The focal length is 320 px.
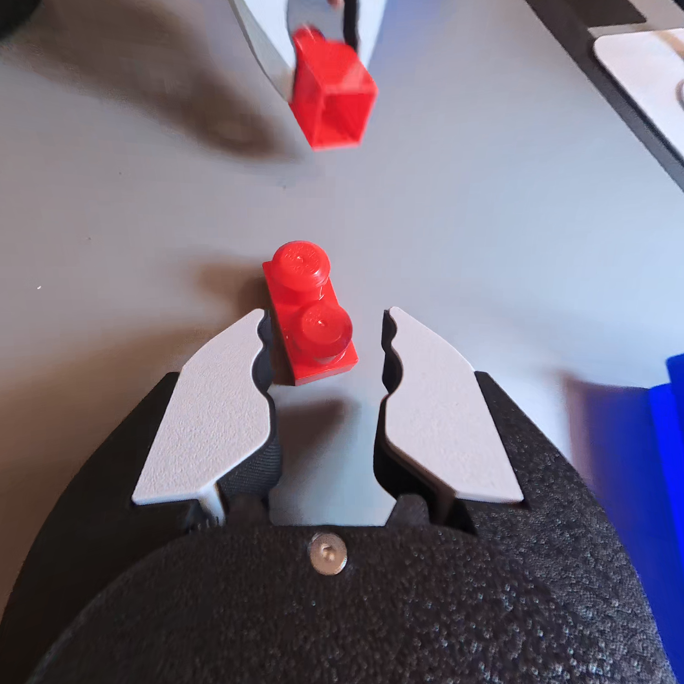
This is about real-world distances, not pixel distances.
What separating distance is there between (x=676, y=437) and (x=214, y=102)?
33.7 cm

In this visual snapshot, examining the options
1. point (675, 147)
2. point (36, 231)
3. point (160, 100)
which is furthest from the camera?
point (675, 147)

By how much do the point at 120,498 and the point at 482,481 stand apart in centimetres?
7.1

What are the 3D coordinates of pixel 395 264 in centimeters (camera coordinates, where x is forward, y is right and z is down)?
(19.4, 3.2, -4.8)

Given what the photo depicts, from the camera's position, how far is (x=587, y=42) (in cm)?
30.7

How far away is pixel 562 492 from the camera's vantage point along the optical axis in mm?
65

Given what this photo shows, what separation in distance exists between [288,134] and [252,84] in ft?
0.17

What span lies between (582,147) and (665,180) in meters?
0.07

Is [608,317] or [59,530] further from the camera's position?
[608,317]

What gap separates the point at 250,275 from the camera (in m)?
0.18

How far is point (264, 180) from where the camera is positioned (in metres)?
0.20

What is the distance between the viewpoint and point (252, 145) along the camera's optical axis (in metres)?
0.20

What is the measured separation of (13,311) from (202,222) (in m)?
0.10

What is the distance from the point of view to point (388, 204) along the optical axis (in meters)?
0.21

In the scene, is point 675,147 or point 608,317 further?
point 675,147

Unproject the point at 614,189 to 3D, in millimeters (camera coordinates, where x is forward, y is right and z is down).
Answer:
(247, 206, -117)

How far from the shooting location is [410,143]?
0.746 ft

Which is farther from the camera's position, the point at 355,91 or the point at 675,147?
the point at 675,147

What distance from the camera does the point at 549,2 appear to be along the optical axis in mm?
319

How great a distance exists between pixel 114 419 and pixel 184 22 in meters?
0.29

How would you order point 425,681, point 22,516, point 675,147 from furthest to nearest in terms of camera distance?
1. point 675,147
2. point 22,516
3. point 425,681

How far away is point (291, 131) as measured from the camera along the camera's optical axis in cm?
21.3

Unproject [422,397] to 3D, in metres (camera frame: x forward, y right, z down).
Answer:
(0.085, 0.021, 0.014)
